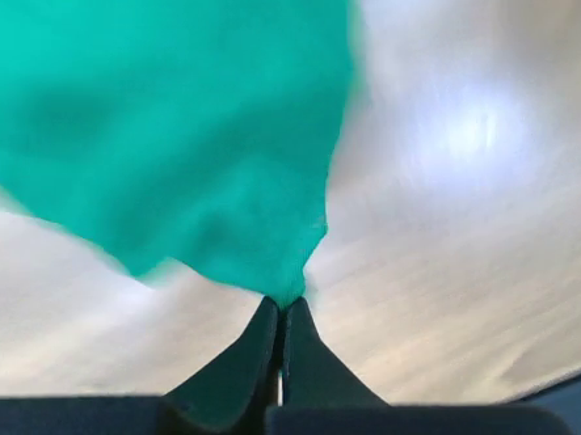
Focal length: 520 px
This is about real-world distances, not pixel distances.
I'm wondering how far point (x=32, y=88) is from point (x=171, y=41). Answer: 0.061 m
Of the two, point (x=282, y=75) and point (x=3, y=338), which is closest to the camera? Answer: Point (x=282, y=75)
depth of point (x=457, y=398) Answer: 0.291 m
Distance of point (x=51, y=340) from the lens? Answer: 0.274 m
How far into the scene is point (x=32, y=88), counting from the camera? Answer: 0.214 m
